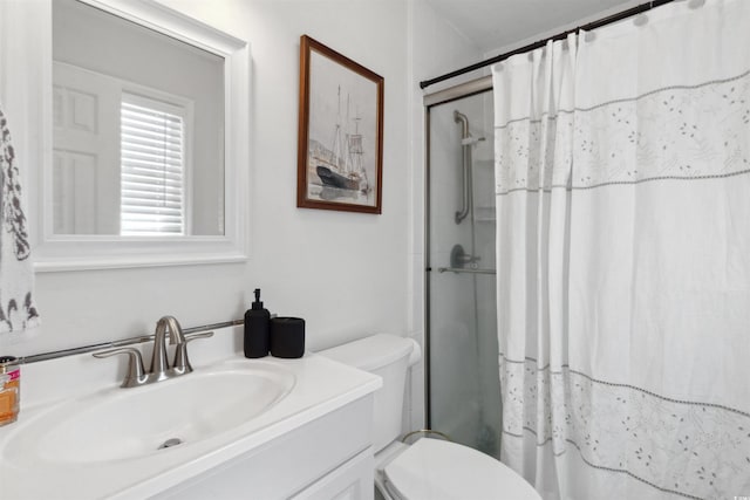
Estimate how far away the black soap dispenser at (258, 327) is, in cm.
100.0
